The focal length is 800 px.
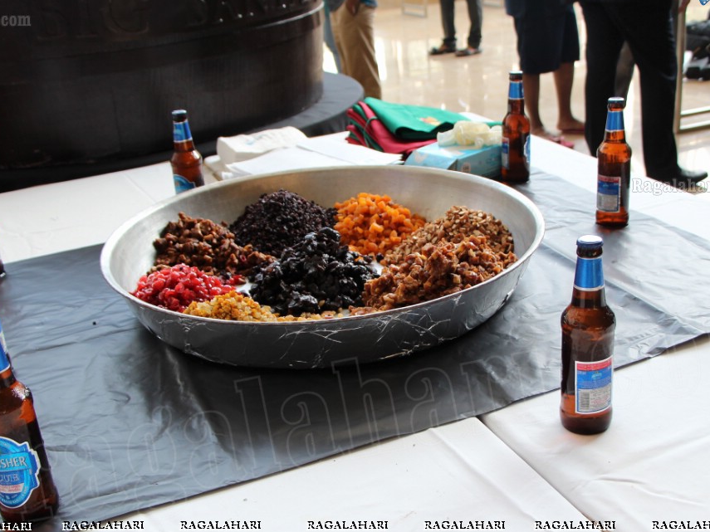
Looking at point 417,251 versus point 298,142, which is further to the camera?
point 298,142

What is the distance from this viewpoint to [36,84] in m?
2.49

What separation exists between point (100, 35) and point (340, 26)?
199 cm

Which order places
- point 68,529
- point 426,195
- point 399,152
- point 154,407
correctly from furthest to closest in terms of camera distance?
point 399,152
point 426,195
point 154,407
point 68,529

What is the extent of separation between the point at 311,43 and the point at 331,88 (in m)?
0.33

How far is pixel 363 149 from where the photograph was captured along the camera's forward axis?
6.20 feet

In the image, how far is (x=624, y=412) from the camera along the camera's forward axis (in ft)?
3.17

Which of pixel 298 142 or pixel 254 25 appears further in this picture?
pixel 254 25

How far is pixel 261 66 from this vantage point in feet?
9.21

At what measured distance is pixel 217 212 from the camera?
1.59 meters

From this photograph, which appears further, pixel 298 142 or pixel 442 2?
pixel 442 2

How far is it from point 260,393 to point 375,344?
0.55ft

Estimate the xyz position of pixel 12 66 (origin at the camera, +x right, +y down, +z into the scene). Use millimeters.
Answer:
(-1025, -598, 2463)

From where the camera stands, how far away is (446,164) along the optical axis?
1734 millimetres

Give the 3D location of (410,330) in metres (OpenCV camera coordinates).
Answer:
(0.07, 0.09, 1.05)

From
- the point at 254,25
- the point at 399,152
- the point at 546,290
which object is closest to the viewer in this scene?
the point at 546,290

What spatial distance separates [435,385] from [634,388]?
0.26m

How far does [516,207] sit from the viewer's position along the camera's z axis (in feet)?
4.43

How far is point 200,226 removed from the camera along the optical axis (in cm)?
145

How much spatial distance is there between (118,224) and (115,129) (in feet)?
3.03

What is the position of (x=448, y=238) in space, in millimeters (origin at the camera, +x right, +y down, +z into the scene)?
(153, -45, 1292)

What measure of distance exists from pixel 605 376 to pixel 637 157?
120 inches

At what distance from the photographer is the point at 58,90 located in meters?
2.51
